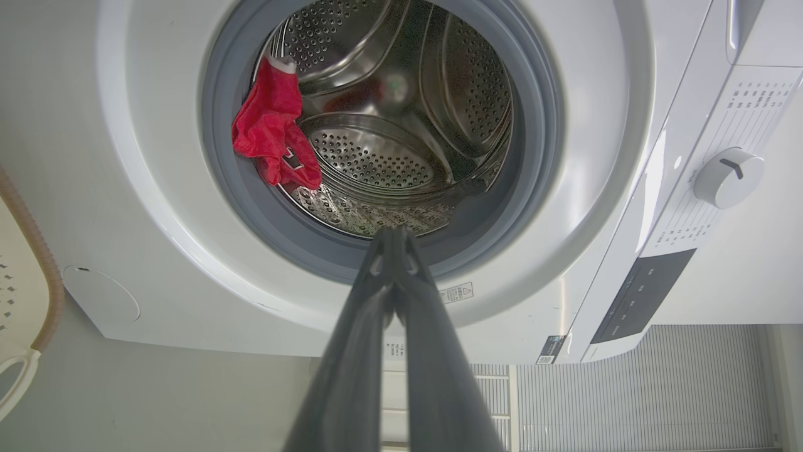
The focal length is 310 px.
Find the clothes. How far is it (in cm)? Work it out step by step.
Position in the image: (269, 125)
Edge pixels: (256, 72), (283, 185)
Apparent size = sqrt((283 - 256)**2 + (185 - 72)**2) = 116 px
Real size ~ 14.4 cm
Distance = focal length * real size / apparent size = 310 * 14.4 / 116 = 38.5 cm
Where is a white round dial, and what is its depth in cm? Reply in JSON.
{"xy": [727, 178], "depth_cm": 27.3}
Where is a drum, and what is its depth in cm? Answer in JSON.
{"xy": [389, 157], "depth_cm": 73.2}
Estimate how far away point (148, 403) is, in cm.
60.1
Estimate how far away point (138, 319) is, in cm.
44.5
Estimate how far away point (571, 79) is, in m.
0.265
